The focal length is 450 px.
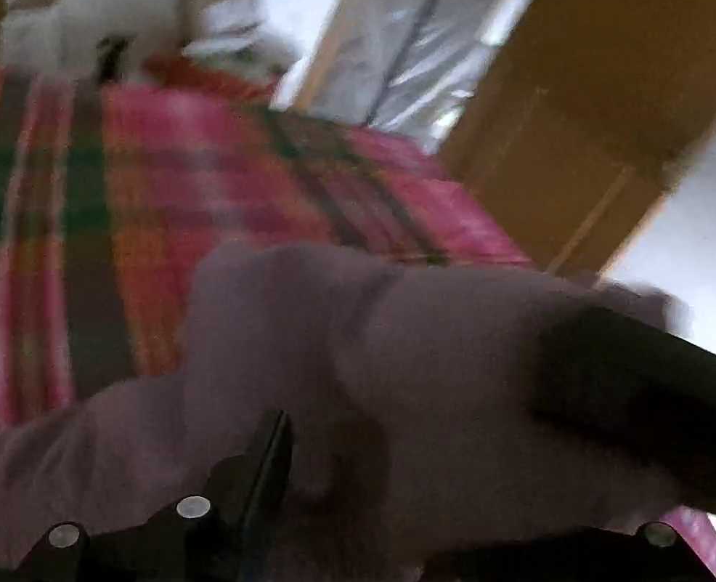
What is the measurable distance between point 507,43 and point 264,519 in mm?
1967

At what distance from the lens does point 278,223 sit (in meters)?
0.326

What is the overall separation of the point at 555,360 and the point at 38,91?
1.433 ft

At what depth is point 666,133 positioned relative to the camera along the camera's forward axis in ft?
3.308

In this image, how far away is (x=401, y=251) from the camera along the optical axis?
36.9 centimetres

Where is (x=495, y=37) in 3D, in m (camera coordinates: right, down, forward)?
(0.586, -1.099, 1.653)

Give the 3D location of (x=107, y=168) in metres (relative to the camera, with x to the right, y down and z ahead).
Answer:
(-0.185, -0.091, 0.287)

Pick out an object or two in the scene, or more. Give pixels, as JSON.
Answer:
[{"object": "garment", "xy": [369, 358]}]

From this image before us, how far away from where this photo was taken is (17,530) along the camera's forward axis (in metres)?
0.107

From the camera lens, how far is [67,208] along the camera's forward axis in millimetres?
243

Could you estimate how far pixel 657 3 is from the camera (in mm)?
978

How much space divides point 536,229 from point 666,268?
0.477 meters

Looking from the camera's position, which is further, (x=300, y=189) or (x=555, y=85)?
(x=555, y=85)

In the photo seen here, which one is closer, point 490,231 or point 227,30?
point 490,231

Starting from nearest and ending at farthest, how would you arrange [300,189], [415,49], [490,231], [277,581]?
[277,581], [300,189], [490,231], [415,49]

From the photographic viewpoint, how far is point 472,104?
70.07 inches

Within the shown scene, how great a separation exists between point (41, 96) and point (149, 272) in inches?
9.32

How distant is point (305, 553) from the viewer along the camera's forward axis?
106 millimetres
